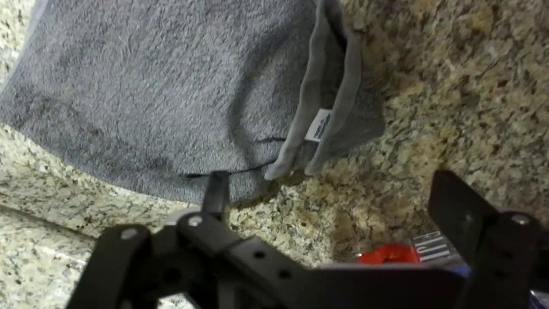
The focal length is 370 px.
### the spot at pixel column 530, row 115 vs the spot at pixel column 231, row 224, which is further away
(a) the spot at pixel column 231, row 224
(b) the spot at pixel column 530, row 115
a

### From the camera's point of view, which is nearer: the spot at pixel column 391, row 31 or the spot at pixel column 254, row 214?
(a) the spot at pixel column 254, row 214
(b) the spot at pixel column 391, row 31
b

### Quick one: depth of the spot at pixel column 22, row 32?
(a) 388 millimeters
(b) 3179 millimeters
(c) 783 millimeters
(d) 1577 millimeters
a

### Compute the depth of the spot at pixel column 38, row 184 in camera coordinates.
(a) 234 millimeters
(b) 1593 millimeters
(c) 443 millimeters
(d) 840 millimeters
c

